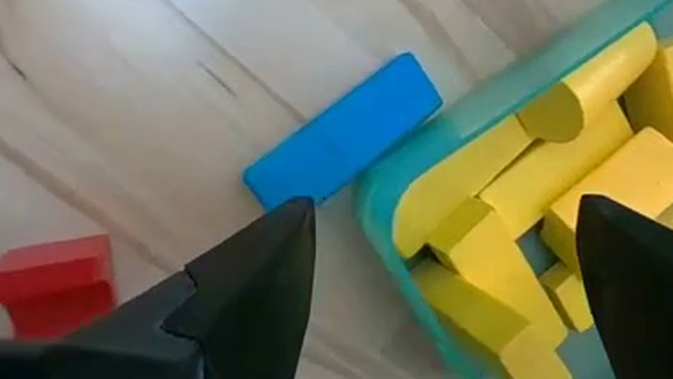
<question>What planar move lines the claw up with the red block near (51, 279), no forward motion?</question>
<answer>10.7 cm to the left and 4.4 cm down should do it.</answer>
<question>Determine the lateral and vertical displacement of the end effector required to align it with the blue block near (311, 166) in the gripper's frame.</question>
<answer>The in-plane displacement from the gripper axis to the blue block near (311, 166) amounts to 3.8 cm to the left and 3.0 cm down.</answer>
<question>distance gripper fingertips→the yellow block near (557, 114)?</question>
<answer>Around 11.8 cm, I'd say.</answer>
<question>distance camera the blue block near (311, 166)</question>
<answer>That's 20.3 cm.</answer>
